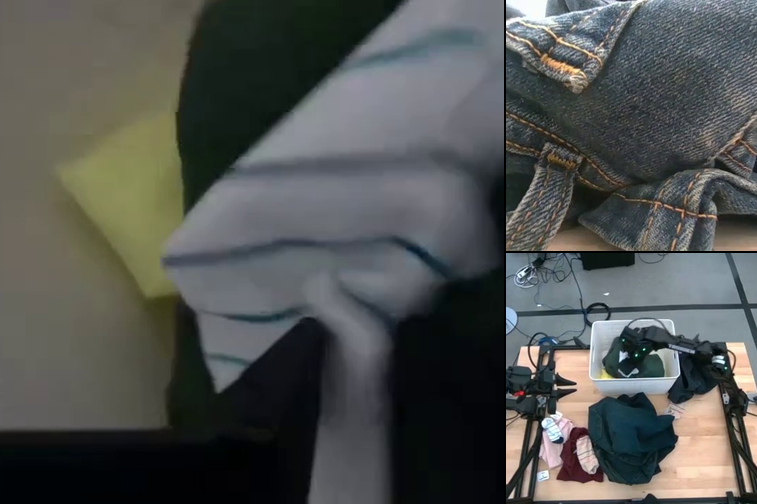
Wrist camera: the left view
lens-to-yellow cloth near [128, 203] distance	198 millimetres
depth offset the point at [348, 482] relative to the point at [300, 381]	27 millimetres
nearest to cam (the point at [500, 392]|the point at [467, 133])	the point at [500, 392]
the point at [452, 57] distance from viewpoint	83 millimetres
sensor-to-point at [262, 270] distance	113 millimetres
camera-to-point at [450, 379] distance	71 millimetres
the yellow cloth near [128, 203] to the point at [450, 379] straight line	157 millimetres
